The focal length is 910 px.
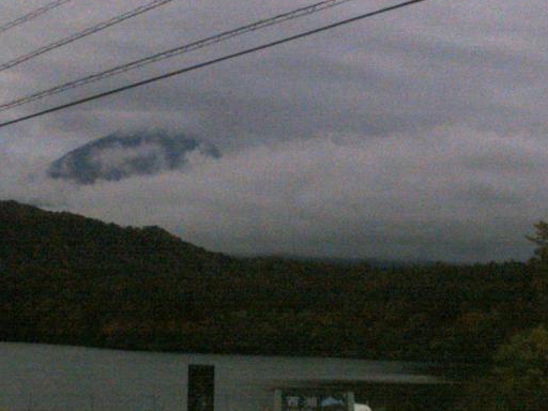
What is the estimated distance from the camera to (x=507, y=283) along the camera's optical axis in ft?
127

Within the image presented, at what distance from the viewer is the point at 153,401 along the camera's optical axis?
40.6 m

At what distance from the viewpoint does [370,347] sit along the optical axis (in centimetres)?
4144

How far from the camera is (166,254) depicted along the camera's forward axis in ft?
140

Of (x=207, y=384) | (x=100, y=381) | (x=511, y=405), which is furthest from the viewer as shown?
(x=100, y=381)

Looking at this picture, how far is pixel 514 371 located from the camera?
39697 millimetres

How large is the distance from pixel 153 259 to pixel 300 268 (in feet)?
34.2

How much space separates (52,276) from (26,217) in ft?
15.1

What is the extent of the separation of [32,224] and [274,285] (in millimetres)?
14739

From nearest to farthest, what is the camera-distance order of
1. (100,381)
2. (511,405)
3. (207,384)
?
1. (207,384)
2. (511,405)
3. (100,381)

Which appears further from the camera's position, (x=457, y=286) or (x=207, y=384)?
(x=457, y=286)

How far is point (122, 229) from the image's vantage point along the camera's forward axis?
40.9m

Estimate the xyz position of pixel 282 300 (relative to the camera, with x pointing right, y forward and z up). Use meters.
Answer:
(0.38, 42.93, -4.46)

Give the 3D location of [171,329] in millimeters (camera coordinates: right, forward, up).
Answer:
(-4851, 43141, -5867)

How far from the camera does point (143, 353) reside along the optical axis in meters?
43.7

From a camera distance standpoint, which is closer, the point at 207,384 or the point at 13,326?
the point at 207,384

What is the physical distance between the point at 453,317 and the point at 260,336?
8678 mm

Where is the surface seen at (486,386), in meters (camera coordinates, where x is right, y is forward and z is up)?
(9.57, 41.19, -8.18)

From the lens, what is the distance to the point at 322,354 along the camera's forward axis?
43.7 m

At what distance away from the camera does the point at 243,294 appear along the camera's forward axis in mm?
43711

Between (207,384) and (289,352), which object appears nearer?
(207,384)

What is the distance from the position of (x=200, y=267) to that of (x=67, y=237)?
365 inches

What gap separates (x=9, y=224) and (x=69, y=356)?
48.6 ft
